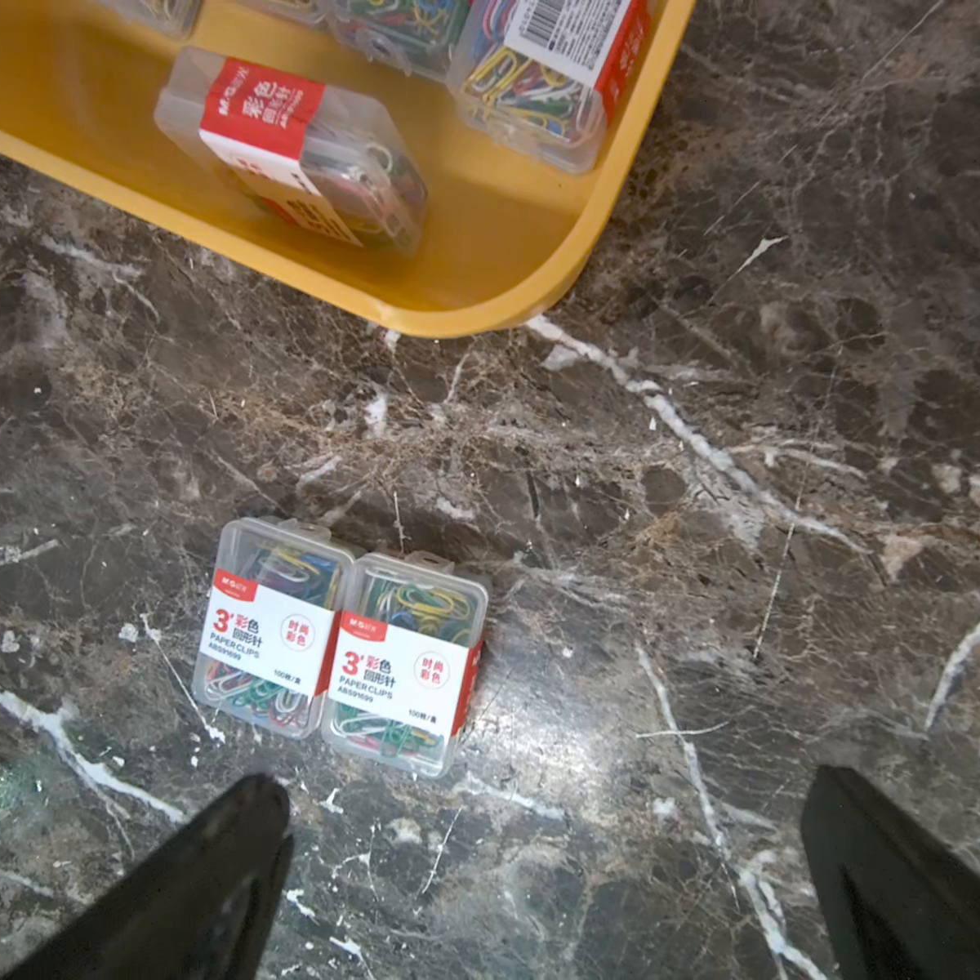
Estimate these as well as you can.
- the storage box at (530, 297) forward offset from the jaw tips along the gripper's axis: 8.0 centimeters
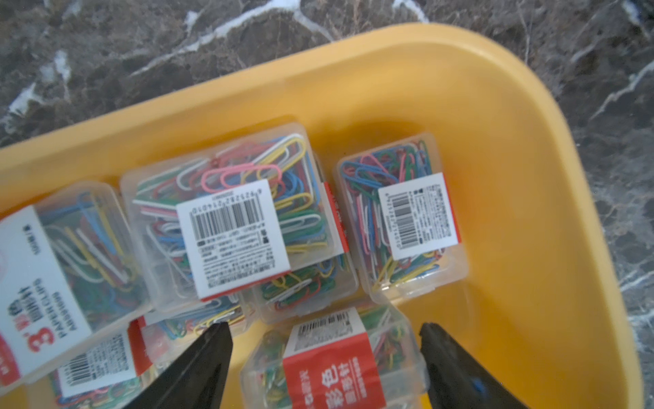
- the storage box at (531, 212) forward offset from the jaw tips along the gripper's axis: 1.3 centimeters
